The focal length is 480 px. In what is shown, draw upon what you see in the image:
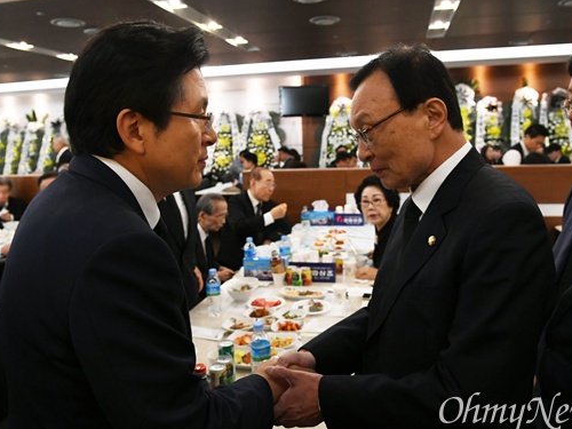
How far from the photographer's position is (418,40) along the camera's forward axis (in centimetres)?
801

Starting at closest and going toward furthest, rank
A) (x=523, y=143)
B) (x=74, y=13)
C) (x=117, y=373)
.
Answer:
(x=117, y=373) < (x=74, y=13) < (x=523, y=143)

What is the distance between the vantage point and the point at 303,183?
21.2 ft

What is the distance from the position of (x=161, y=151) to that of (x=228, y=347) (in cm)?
97

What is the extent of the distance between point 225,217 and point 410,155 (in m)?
3.68

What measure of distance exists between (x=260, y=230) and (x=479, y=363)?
12.8ft

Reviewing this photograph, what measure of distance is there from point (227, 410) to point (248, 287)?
1.84 m

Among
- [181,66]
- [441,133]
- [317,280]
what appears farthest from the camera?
[317,280]

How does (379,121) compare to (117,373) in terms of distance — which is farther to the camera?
(379,121)

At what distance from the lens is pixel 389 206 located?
374cm

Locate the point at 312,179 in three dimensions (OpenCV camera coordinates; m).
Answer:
(0.36, -0.48, 6.43)

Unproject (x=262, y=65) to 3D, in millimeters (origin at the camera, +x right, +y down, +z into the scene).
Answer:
(-581, -3686, 11888)

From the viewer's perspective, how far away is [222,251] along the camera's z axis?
480 centimetres

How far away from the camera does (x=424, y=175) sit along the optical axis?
1.31 metres

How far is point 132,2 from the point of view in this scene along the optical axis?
17.0 feet

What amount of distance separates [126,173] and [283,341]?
1.36 metres

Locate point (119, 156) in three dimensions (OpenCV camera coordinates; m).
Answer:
(-0.37, -0.13, 1.07)

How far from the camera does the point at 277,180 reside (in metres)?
6.49

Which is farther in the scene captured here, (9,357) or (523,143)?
(523,143)

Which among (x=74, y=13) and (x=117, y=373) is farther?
(x=74, y=13)

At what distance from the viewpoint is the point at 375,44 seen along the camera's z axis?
26.9 feet

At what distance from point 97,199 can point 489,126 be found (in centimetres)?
1093

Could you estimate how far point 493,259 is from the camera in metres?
1.06
